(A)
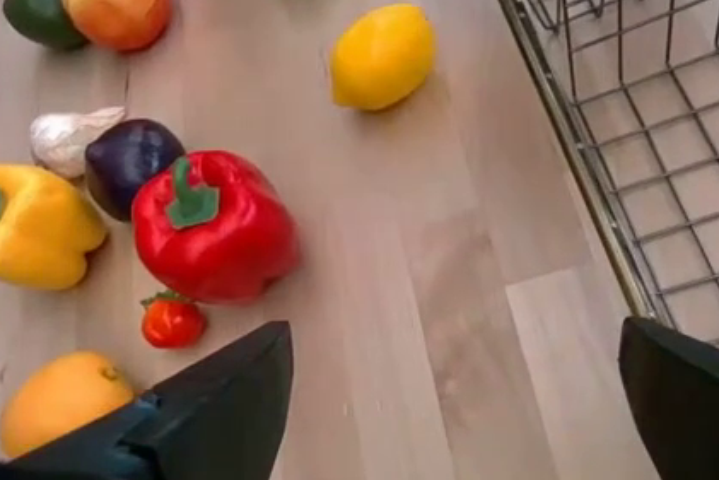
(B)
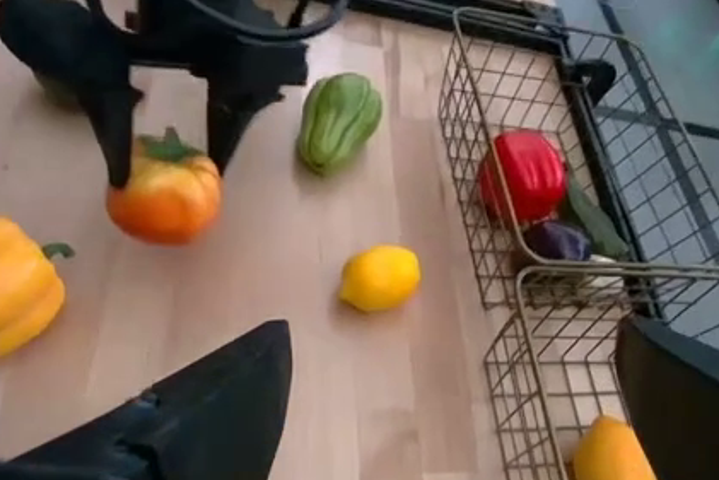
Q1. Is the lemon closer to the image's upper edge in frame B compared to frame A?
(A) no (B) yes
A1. A

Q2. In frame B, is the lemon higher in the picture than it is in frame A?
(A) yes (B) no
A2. B

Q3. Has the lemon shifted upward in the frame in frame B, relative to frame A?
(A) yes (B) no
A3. B

